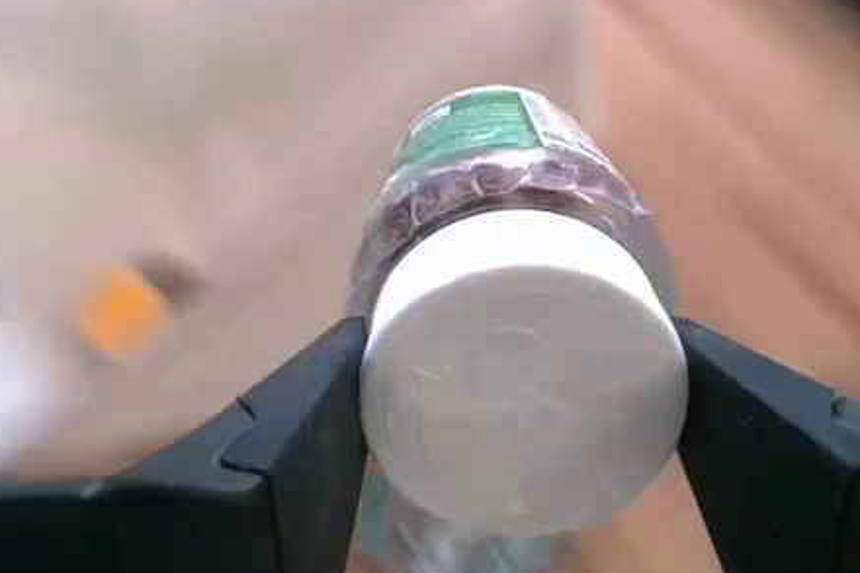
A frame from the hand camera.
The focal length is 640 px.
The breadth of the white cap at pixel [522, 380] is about 46mm.
